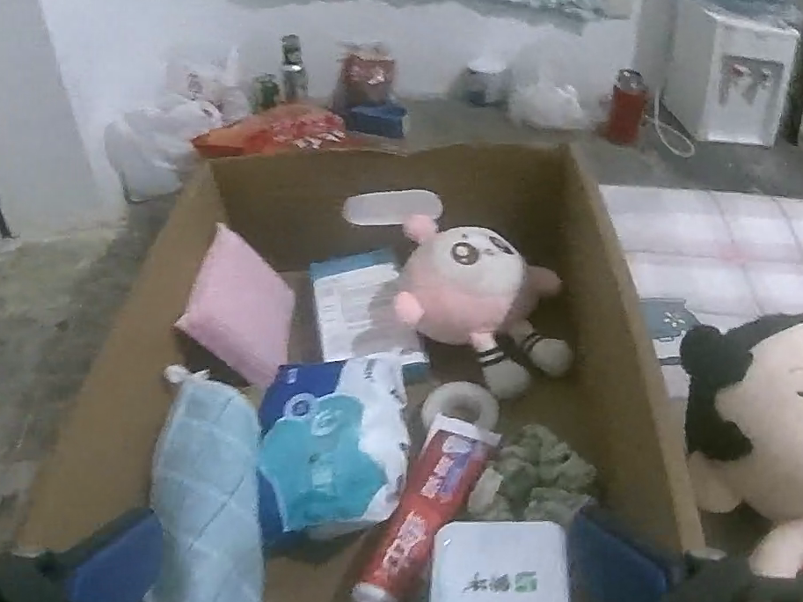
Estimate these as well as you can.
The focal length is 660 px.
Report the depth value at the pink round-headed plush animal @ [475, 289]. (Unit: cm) I'd estimate 41.2 cm.
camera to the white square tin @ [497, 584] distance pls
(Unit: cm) Depth: 27.6 cm.
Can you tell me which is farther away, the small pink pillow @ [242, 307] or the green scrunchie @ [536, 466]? That's the small pink pillow.
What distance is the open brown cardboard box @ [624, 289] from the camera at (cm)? Approximately 32.6 cm.
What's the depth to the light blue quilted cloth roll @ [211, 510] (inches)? Looks like 12.7 in.
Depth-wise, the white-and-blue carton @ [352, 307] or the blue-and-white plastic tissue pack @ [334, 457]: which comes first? That's the blue-and-white plastic tissue pack.
